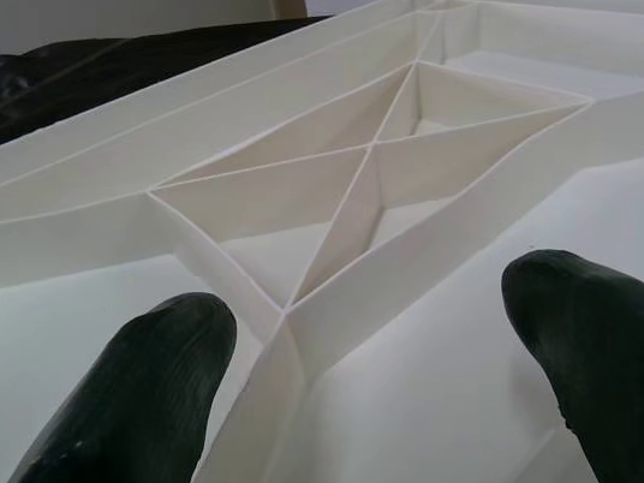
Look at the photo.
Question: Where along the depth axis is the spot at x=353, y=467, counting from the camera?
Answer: Looks like 11.3 cm.

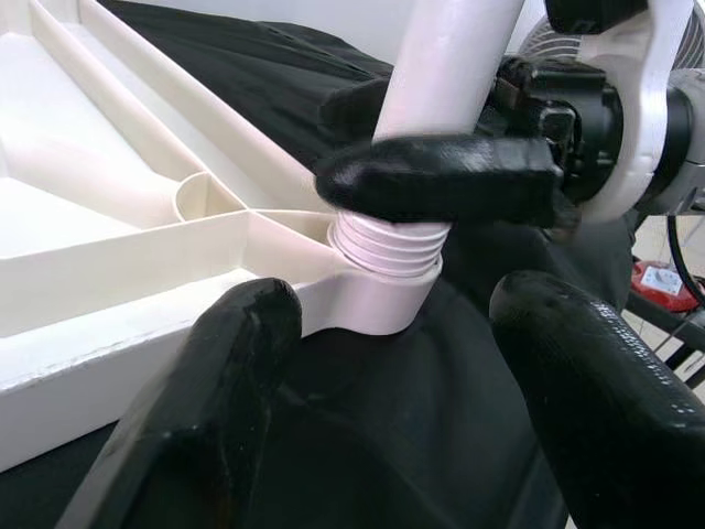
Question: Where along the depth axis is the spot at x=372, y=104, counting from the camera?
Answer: Looks like 19.2 cm.

